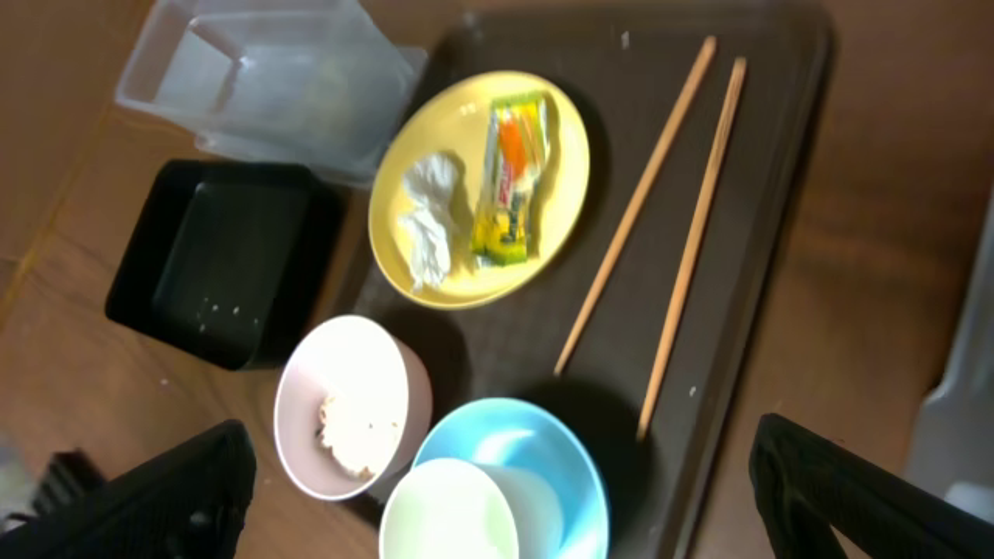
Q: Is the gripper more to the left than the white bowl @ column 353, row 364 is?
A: no
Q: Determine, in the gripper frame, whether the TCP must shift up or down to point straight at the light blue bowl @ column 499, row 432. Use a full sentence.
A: In the end effector's frame, pointing straight at the light blue bowl @ column 499, row 432 requires the gripper to move down.
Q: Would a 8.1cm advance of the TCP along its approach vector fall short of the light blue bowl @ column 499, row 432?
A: yes
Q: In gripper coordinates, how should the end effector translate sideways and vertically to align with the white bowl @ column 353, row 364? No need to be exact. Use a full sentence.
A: Aligning the claw with the white bowl @ column 353, row 364 in gripper coordinates takes 4in left and 6in down.
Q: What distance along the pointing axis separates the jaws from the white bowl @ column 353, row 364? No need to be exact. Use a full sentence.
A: For the fingertips to be even with the white bowl @ column 353, row 364, the arm must advance 10in.
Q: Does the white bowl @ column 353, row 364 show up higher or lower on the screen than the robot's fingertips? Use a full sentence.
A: In the image, the white bowl @ column 353, row 364 appears higher than the robot's fingertips.
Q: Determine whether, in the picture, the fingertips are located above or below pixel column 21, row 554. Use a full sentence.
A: The fingertips appear above pixel column 21, row 554 in the picture.
